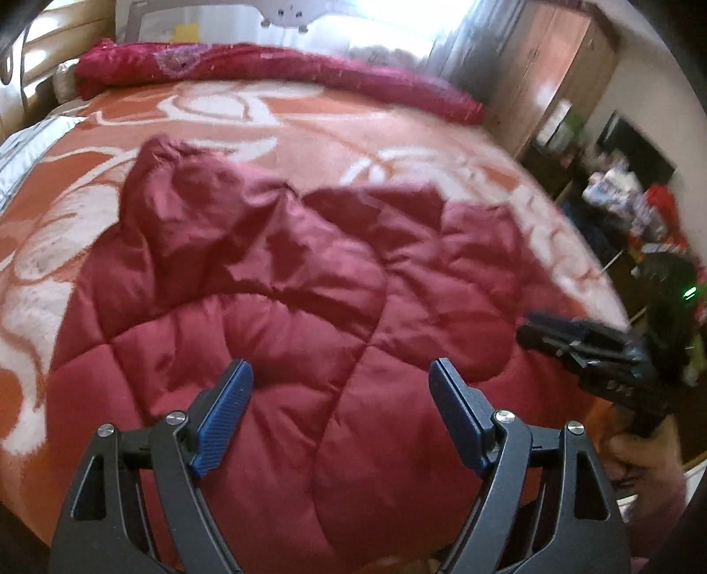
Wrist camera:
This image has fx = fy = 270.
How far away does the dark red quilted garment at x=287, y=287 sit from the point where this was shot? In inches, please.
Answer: Around 6.1 inches.
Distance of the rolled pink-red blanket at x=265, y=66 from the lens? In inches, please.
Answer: 27.5 inches.
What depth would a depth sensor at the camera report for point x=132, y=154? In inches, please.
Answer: 13.4 inches from the camera.
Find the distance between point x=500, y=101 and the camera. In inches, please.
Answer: Point x=500, y=101 sits about 65.8 inches away.
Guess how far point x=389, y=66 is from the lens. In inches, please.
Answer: 46.7 inches from the camera.
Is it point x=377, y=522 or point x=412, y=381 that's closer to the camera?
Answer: That's point x=377, y=522.
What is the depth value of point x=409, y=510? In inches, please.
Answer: Looks like 3.8 inches.
